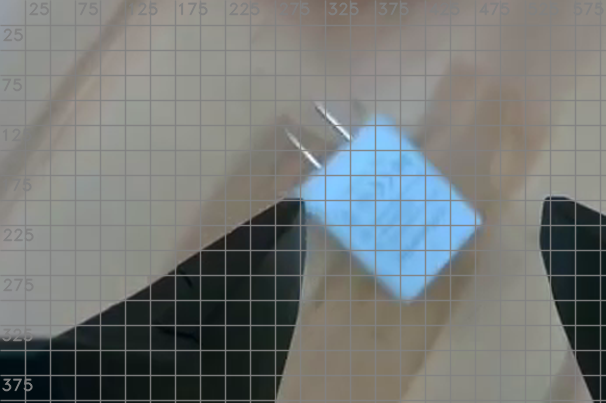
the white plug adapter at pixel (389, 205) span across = 4.9 centimetres
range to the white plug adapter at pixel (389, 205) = 17.1 centimetres
